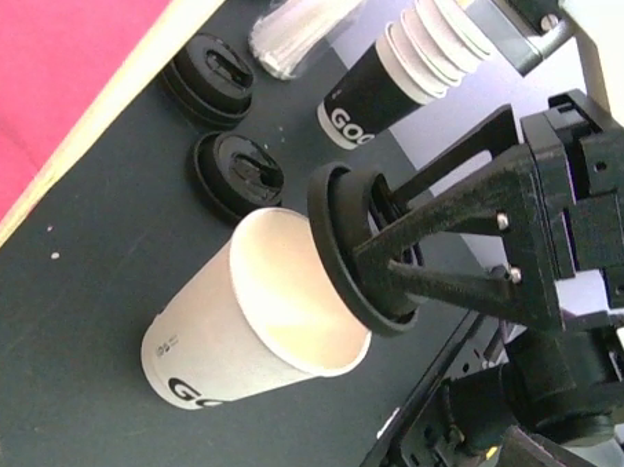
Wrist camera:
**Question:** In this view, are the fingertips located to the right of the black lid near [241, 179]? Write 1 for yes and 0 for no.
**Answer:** 1

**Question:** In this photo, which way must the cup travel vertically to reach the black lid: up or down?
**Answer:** up

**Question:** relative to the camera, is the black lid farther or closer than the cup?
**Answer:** farther

